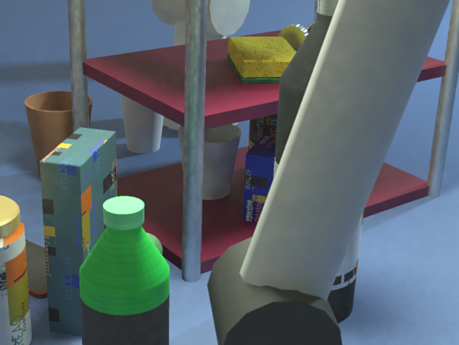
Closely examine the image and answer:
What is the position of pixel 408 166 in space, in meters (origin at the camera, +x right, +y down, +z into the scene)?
(0.256, -0.009, 1.182)

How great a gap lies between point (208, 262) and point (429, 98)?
2.439ft

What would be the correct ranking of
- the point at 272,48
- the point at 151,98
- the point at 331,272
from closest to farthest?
the point at 331,272 < the point at 151,98 < the point at 272,48

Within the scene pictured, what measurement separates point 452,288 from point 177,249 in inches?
11.68

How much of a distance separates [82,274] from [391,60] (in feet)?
0.970

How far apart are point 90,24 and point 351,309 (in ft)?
4.135

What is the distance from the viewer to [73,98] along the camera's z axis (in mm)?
988

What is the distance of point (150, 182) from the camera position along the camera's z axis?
1.060m

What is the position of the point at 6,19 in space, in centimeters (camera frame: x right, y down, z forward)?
(-51.9, -35.7, 192.3)

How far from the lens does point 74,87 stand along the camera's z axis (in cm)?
98.2

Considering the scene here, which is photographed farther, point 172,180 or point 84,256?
point 172,180

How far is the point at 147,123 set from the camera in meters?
1.168

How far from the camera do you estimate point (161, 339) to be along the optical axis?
0.637m

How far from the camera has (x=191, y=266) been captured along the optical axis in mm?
858

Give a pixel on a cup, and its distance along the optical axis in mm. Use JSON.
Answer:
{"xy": [141, 126], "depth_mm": 1169}

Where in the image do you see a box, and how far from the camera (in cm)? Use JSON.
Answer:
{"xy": [74, 216], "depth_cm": 72.0}

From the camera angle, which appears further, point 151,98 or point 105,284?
point 151,98

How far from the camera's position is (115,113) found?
1346mm

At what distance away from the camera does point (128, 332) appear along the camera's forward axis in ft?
2.020
